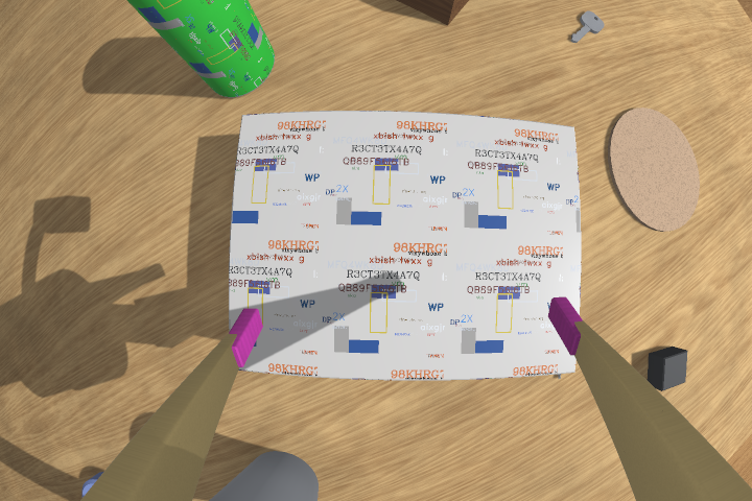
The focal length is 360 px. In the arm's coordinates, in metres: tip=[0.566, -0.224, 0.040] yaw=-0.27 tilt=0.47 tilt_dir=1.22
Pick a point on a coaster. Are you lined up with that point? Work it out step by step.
Coaster: at (653, 169)
Going straight down, the gripper lands at: (400, 301)
Error right in the picture: about 0.200 m
Error up in the picture: about 0.081 m
Picture right, in the arm's axes = (cos(yaw), sin(yaw)) = (cos(-0.27), sin(-0.27)) = (0.964, -0.267)
Picture up, in the arm's axes = (-sin(yaw), cos(yaw)) = (0.267, 0.964)
Move = error right * picture right + error up * picture up = 0.200 * (0.964, -0.267) + 0.081 * (0.267, 0.964) = (0.214, 0.025) m
Target = tip + move = (0.566, -0.224) + (0.214, 0.025) = (0.780, -0.199) m
Length of the move = sqrt(0.214^2 + 0.025^2) = 0.215 m
Lined up (within 0.02 m)? 0.215 >= 0.02, so no
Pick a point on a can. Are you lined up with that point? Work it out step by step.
Can: at (214, 41)
Going straight down, the gripper lands at: (400, 301)
Error right in the picture: about -0.096 m
Error up in the picture: about 0.140 m
Picture right, in the arm's axes = (cos(yaw), sin(yaw)) = (cos(-0.27), sin(-0.27)) = (0.964, -0.267)
Picture up, in the arm's axes = (-sin(yaw), cos(yaw)) = (0.267, 0.964)
Move = error right * picture right + error up * picture up = -0.096 * (0.964, -0.267) + 0.140 * (0.267, 0.964) = (-0.055, 0.161) m
Target = tip + move = (0.566, -0.224) + (-0.055, 0.161) = (0.511, -0.063) m
Length of the move = sqrt((-0.055)^2 + 0.161^2) = 0.170 m
Lined up (within 0.02 m)? 0.170 >= 0.02, so no
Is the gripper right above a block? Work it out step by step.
Block: at (667, 367)
Going straight down, the gripper lands at: (400, 301)
Error right in the picture: about 0.193 m
Error up in the picture: about -0.068 m
Picture right, in the arm's axes = (cos(yaw), sin(yaw)) = (cos(-0.27), sin(-0.27)) = (0.964, -0.267)
Picture up, in the arm's axes = (-sin(yaw), cos(yaw)) = (0.267, 0.964)
Move = error right * picture right + error up * picture up = 0.193 * (0.964, -0.267) + (-0.068) * (0.267, 0.964) = (0.168, -0.117) m
Target = tip + move = (0.566, -0.224) + (0.168, -0.117) = (0.734, -0.341) m
Length of the move = sqrt(0.168^2 + (-0.117)^2) = 0.205 m
Lined up (within 0.02 m)? 0.205 >= 0.02, so no
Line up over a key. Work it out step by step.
Key: at (588, 25)
Going straight down, the gripper lands at: (400, 301)
Error right in the picture: about 0.165 m
Error up in the picture: about 0.206 m
Picture right, in the arm's axes = (cos(yaw), sin(yaw)) = (cos(-0.27), sin(-0.27)) = (0.964, -0.267)
Picture up, in the arm's axes = (-sin(yaw), cos(yaw)) = (0.267, 0.964)
Move = error right * picture right + error up * picture up = 0.165 * (0.964, -0.267) + 0.206 * (0.267, 0.964) = (0.214, 0.155) m
Target = tip + move = (0.566, -0.224) + (0.214, 0.155) = (0.780, -0.069) m
Length of the move = sqrt(0.214^2 + 0.155^2) = 0.264 m
Lined up before moving (within 0.02 m)? 0.264 >= 0.02, so no
